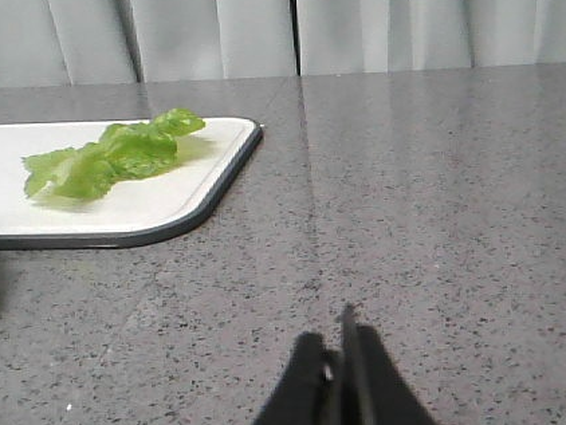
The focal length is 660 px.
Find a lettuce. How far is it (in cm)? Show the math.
Position in the image: (132, 152)
Opposite edges: (26, 191), (204, 123)
Apparent size = sqrt((204 - 26)^2 + (191 - 123)^2) = 191 px
Physical size: about 14.6 cm
Depth = focal length * physical size / apparent size = 660 * 14.6 / 191 = 50.5 cm
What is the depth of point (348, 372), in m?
0.096
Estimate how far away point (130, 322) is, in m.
0.313
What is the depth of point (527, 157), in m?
0.477
